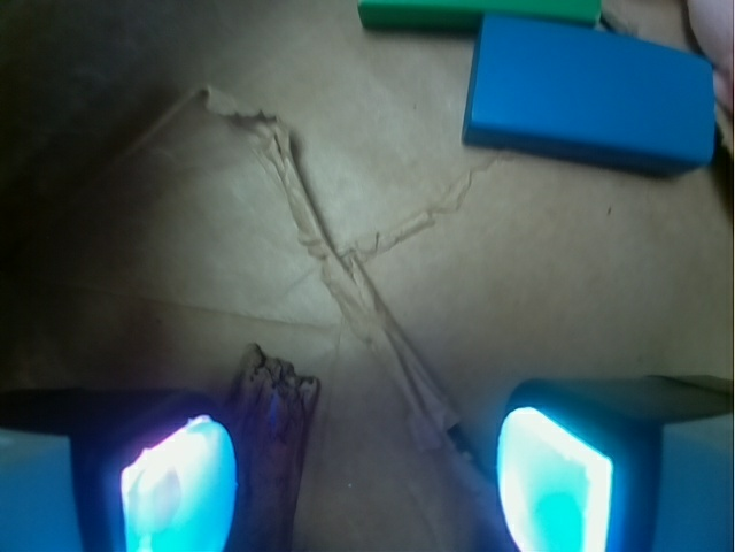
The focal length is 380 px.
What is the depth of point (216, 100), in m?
0.10
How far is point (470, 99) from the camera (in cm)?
9.5
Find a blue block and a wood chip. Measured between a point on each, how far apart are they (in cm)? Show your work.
Blue block: pixel (589, 92), depth: about 8.7 cm
Wood chip: pixel (272, 443), depth: about 10.5 cm
Offset in the image plane: about 12.1 cm
Depth offset = 10.5 - 8.7 = 1.8 cm
Total distance = sqrt(offset in the image plane^2 + depth offset^2) = sqrt(12.1^2 + 1.8^2) = 12.2 cm
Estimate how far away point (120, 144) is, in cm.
10.5
